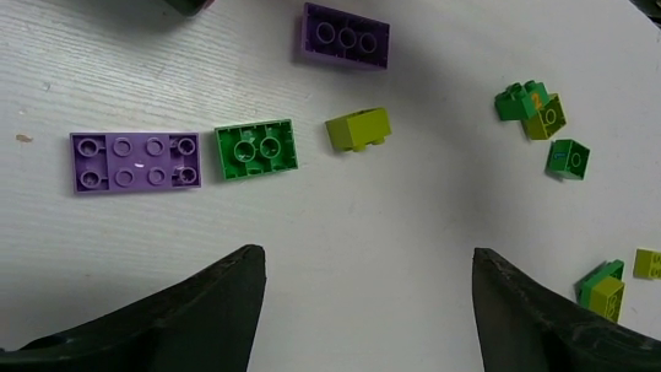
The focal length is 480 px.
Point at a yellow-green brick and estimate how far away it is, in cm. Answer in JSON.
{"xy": [356, 130], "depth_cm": 31.8}
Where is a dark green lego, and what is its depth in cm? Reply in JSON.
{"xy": [252, 149], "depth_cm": 29.4}
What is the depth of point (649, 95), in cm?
56.2
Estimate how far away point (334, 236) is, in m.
0.35
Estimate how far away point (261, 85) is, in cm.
31.2
